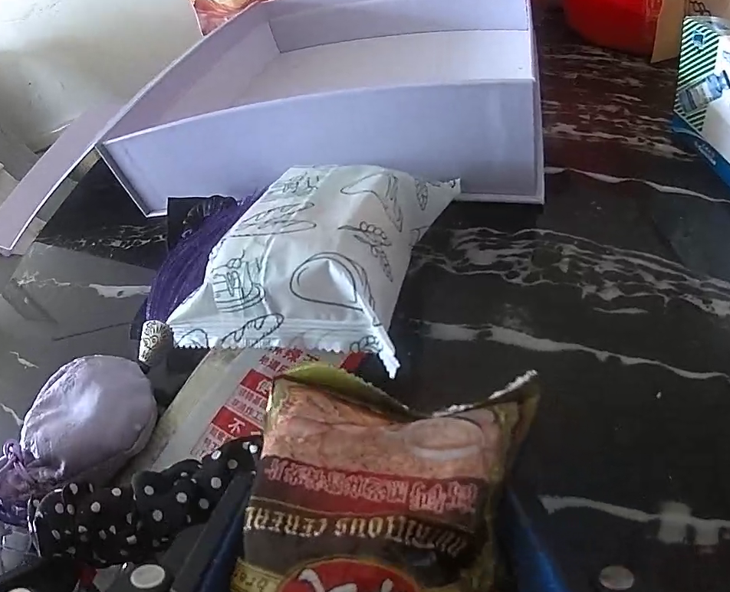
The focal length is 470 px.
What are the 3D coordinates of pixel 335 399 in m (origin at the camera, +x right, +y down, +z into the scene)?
(-0.007, 0.025, 0.114)

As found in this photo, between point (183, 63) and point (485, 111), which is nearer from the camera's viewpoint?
point (485, 111)

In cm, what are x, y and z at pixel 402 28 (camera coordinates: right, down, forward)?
(2.9, -22.7, 35.0)

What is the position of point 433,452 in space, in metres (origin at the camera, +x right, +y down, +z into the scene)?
(0.016, 0.035, 0.102)

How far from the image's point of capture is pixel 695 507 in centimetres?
10.6

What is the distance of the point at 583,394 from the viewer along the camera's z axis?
140 millimetres

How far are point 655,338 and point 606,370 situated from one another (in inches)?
0.98

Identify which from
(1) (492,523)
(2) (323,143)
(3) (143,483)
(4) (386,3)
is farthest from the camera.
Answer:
(4) (386,3)

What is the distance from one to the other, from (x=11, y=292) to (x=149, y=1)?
57.6 cm

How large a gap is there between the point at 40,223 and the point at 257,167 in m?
0.831

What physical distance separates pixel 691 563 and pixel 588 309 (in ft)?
0.317

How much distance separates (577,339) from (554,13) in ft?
1.140

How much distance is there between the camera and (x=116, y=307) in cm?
22.6

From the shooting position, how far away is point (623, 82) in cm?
25.7

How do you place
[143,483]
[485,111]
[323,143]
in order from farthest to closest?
[323,143]
[485,111]
[143,483]

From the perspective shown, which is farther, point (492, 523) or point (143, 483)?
point (143, 483)

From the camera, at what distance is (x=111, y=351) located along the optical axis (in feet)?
0.678

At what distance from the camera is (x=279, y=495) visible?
9.2cm

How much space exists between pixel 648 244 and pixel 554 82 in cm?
15.1

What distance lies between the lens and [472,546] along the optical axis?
89mm

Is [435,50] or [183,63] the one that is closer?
[183,63]

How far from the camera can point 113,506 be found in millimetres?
116

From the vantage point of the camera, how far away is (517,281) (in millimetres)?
175
